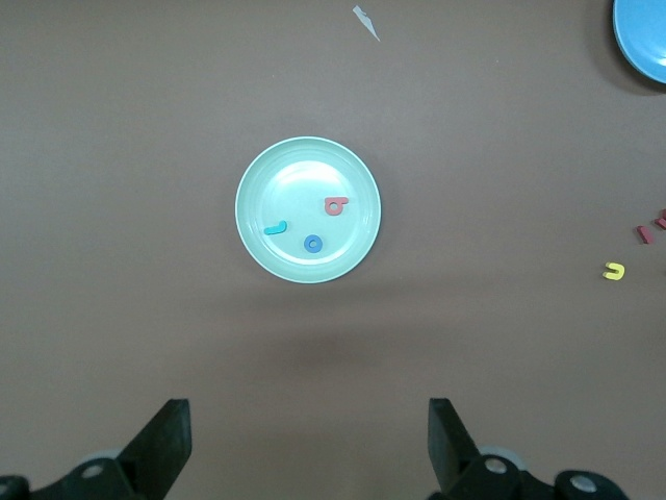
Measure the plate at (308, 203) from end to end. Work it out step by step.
Actual size: about 19.7 cm
Edges: (308, 136), (308, 282)
Size in pixels = 282 - 136 = 146 px
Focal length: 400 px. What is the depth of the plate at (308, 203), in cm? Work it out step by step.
Distance = focal length * actual size / size in pixels = 400 * 19.7 / 146 = 54.0 cm
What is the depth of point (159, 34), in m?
0.538
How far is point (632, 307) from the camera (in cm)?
58.3
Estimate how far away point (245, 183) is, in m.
0.544
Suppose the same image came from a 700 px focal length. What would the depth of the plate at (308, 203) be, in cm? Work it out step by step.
Distance = focal length * actual size / size in pixels = 700 * 19.7 / 146 = 94.5 cm
